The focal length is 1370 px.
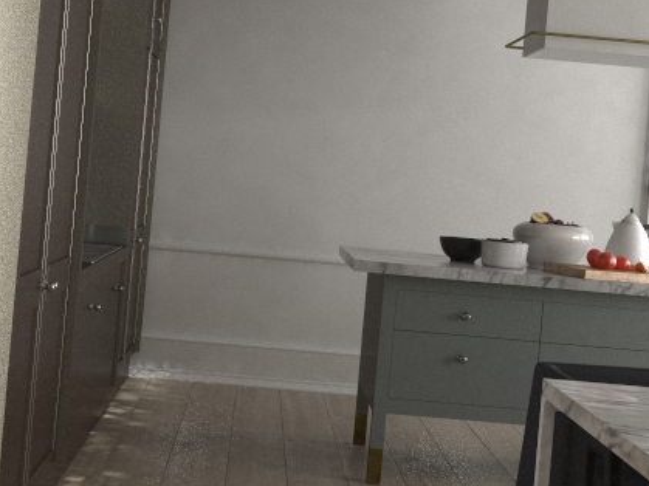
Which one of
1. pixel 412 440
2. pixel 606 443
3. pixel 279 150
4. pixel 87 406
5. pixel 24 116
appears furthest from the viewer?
pixel 279 150

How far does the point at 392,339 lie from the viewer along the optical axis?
445 cm

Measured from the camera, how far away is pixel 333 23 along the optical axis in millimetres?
6248

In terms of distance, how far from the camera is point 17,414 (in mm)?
3191

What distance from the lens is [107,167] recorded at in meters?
5.19

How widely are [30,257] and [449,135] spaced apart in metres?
3.42

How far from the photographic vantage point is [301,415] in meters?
5.64

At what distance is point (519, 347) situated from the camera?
447 cm

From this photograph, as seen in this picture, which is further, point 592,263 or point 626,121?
point 626,121

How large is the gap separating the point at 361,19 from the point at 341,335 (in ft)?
4.75

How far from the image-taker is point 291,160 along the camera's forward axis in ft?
20.6

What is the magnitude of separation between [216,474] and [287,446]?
23.5 inches

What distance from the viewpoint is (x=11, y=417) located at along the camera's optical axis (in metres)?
3.11

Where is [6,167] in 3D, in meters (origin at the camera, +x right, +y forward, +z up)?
(-0.65, 2.81, 0.15)

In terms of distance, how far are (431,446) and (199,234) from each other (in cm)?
164

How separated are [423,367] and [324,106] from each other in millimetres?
2096

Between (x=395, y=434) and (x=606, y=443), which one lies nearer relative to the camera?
(x=606, y=443)

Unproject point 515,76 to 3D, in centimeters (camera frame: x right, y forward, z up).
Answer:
(87, 630, 76)

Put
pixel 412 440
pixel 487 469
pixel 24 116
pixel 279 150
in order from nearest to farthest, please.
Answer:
1. pixel 24 116
2. pixel 487 469
3. pixel 412 440
4. pixel 279 150

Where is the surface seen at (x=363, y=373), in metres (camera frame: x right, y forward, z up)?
(0.14, 4.95, -0.47)

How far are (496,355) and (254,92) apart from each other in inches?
88.2

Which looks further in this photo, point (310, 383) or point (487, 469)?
point (310, 383)

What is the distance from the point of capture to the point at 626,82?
6.32 m
